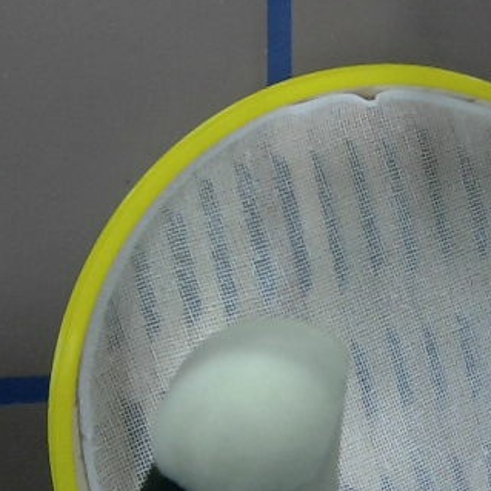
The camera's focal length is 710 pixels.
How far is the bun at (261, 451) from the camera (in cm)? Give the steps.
True size ≈ 4.6 cm
Edges: (154, 448), (339, 454)
Size in pixels = √((339 - 154)² + (454 - 448)²) = 185 px
Depth = focal length × true size / size in pixels = 710 × 4.6 / 185 = 17.7 cm
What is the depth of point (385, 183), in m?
0.264
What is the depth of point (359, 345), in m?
0.263
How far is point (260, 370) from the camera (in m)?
0.170
